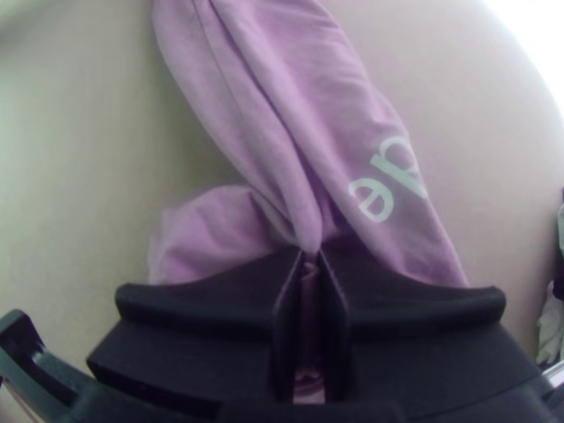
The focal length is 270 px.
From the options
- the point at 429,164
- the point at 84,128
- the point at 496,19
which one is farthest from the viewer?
the point at 496,19

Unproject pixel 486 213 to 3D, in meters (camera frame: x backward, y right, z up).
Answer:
(-0.173, 0.165, -0.007)

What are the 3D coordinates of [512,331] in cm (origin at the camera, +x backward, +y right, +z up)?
(-17.3, 22.1, -13.2)

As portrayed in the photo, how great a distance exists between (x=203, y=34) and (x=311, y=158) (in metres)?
0.09

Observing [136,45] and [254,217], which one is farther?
[136,45]

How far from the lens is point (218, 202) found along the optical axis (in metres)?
0.11

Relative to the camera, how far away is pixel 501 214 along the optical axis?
0.18 m

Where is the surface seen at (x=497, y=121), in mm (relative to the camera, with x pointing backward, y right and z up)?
(-182, 202, 80)

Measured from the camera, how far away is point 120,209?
138 millimetres

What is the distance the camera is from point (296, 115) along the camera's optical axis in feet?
0.35

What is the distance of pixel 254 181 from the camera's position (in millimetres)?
111

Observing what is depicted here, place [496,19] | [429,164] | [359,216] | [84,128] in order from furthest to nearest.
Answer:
[496,19]
[429,164]
[84,128]
[359,216]

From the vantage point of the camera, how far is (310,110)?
113 mm

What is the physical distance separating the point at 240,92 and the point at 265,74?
0.047ft

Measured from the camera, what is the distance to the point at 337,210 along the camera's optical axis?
0.351 feet

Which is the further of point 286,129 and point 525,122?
point 525,122

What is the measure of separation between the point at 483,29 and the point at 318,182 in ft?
1.01

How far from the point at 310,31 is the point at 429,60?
124mm

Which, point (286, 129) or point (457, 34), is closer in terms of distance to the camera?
point (286, 129)

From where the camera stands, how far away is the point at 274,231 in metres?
0.11

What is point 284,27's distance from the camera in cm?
12.1

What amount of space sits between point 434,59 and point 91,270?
0.981 feet

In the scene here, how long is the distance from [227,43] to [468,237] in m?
0.21
